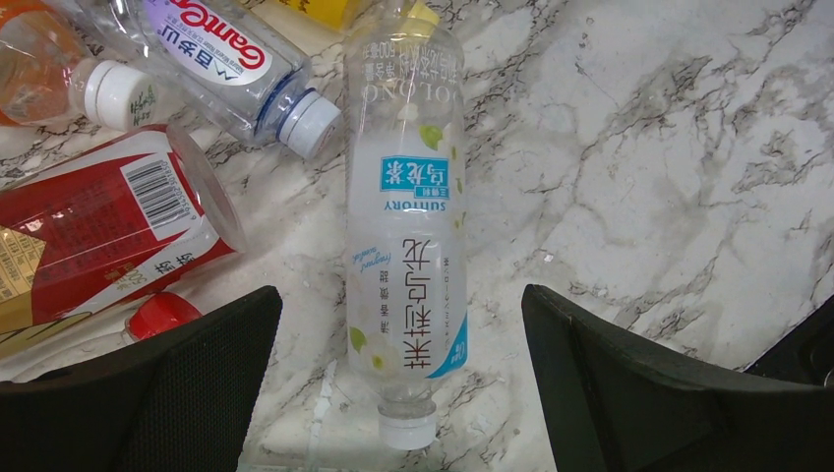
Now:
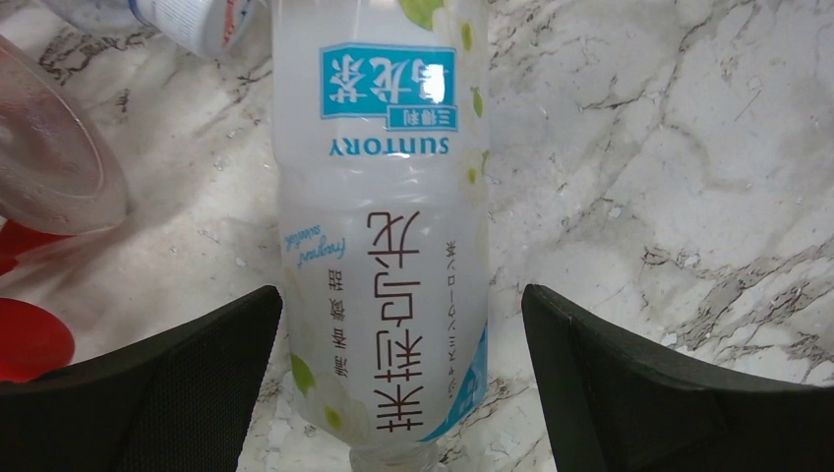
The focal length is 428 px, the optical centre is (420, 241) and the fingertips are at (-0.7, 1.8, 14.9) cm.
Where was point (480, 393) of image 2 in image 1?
[463, 357]
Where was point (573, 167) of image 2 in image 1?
[520, 228]
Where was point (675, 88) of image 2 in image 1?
[580, 182]
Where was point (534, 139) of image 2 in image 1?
[494, 210]
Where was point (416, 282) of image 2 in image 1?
[428, 278]
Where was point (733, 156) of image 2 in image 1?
[622, 224]
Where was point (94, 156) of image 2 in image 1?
[232, 212]
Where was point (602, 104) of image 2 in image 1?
[536, 190]
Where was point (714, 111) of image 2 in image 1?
[607, 196]
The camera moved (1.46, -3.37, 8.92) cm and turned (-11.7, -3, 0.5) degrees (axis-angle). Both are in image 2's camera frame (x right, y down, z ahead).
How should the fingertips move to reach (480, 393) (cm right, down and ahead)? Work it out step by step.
In image 1: (463, 357)
Lens distortion: small
Corrected for the turn = (463, 357) rotated by (11.7, 3, -0.5) degrees = (485, 267)
Shift in y = 267 − 393 = -126 px
Pixels from centre = 267 − 241 = 26 px
Depth = (focal length × move down − pixels from centre × move ahead) ÷ shift = (428 × (-3.37) − 26 × 8.92) ÷ (-126) = (-1442.36 − 231.92) ÷ (-126) = -1674.28 ÷ (-126) = 13.3 cm
Right of the camera = (x − centre x) × depth ÷ focal length = (480 − 420) × 13.3 ÷ 428 = 1.9 cm
Down from the camera = (y − centre y) × depth ÷ focal length = (393 − 241) × 13.3 ÷ 428 = 4.7 cm
Offset = (right, down, depth) − fingertips = (1.9, 4.7, 13.3) − (-0.7, 1.8, 14.9) = (2.6, 2.9, -1.6) cm
Would the fingertips close on that exact spot? maybe
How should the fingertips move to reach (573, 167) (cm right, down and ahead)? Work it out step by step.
In image 1: (520, 228)
Lens distortion: small
Corrected for the turn = (520, 228) rotated by (11.7, 3, -0.5) degrees = (547, 137)
Shift in y = 137 − 167 = -30 px
Pixels from centre = 137 − 241 = -104 px
Depth = (focal length × move down − pixels from centre × move ahead) ÷ shift = (428 × (-3.37) − (-104) × 8.92) ÷ (-30) = (-1442.36 − (-927.68)) ÷ (-30) = -514.68 ÷ (-30) = 17.2 cm
Right of the camera = (x − centre x) × depth ÷ focal length = (573 − 420) × 17.2 ÷ 428 = 6.1 cm
Down from the camera = (y − centre y) × depth ÷ focal length = (167 − 241) × 17.2 ÷ 428 = -3.0 cm
Offset = (right, down, depth) − fingertips = (6.1, -3.0, 17.2) − (-0.7, 1.8, 14.9) = (6.8, -4.8, 2.3) cm
Would the fingertips close on that exact spot? no
